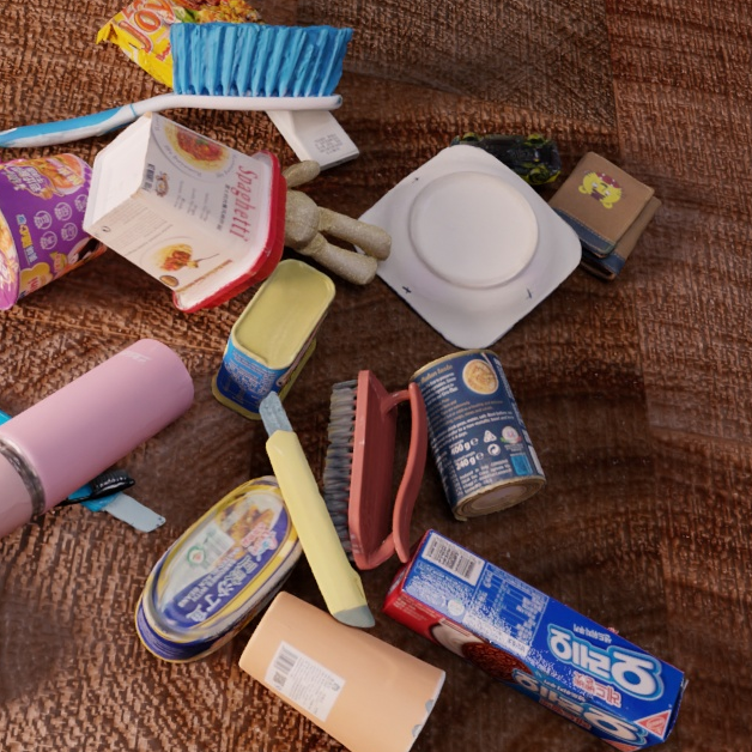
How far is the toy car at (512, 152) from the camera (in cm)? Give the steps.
Edges: (463, 133), (555, 179)
Real size across the line of sight ≈ 9.6 cm
Size in pixels = √((555 − 463)² + (179 − 133)²) = 103 px
Focal length ≈ 1100 px
Depth = focal length × real size ÷ size in pixels = 1100 × 9.6 ÷ 103 = 102.5 cm
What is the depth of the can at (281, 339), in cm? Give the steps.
Edges: (316, 268), (230, 408)
Real size across the line of sight ≈ 12.7 cm
Size in pixels = √((316 − 230)² + (408 − 268)²) = 164 px
Depth = focal length × real size ÷ size in pixels = 1100 × 12.7 ÷ 164 = 85.2 cm
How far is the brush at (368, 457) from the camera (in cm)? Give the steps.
Edges: (380, 381), (359, 569)
Real size across the line of sight ≈ 14.0 cm
Size in pixels = √((380 − 359)² + (569 − 381)²) = 189 px
Depth = focal length × real size ÷ size in pixels = 1100 × 14.0 ÷ 189 = 81.5 cm
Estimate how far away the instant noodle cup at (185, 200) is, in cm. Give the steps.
Edges: (84, 212), (285, 211)
Real size across the line of sight ≈ 15.2 cm
Size in pixels = √((285 − 84)² + (212 − 211)²) = 201 px
Depth = focal length × real size ÷ size in pixels = 1100 × 15.2 ÷ 201 = 83.2 cm
